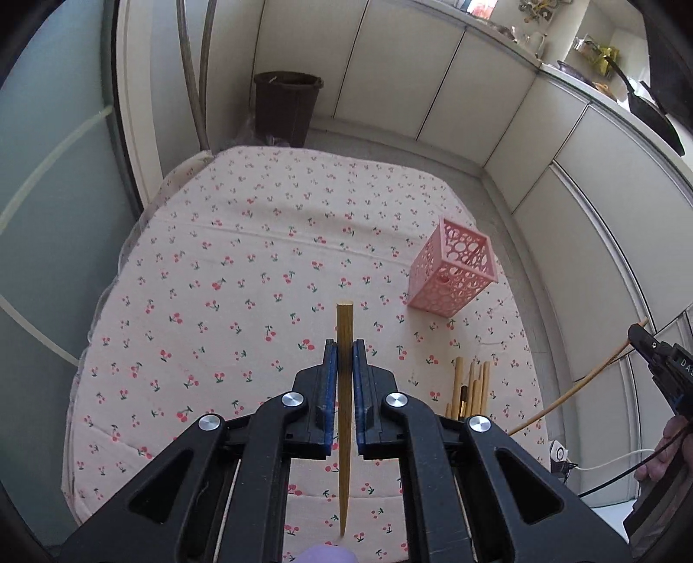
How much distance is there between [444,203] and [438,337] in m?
0.29

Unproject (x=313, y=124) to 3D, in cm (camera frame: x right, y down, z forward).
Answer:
(-14.9, -72.9, 106.8)

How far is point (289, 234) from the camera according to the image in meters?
0.36

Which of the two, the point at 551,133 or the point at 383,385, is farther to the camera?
the point at 551,133

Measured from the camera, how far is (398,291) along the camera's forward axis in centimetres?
35.0

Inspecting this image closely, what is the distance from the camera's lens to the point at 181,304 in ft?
0.87

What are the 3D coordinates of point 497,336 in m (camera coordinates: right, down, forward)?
(0.226, 0.080, 0.349)

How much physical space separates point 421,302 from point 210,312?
0.25 metres

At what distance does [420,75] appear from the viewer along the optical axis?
2.730 ft

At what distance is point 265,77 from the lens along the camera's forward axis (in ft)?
2.46

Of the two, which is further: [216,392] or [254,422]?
[216,392]

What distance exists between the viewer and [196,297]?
0.899 feet

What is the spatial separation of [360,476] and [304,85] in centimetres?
97.0

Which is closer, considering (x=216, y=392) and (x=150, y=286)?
(x=216, y=392)

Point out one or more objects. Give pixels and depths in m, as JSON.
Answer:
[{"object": "pink perforated holder", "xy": [451, 275], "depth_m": 0.274}, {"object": "cherry-print tablecloth", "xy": [243, 277], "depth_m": 0.304}, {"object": "dark bin", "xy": [288, 108], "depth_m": 0.757}, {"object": "wooden chopstick", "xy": [344, 329], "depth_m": 0.121}]

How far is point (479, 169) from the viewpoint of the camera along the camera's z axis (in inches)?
47.37

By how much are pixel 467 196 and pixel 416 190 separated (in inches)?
30.20

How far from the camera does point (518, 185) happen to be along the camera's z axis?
921 mm
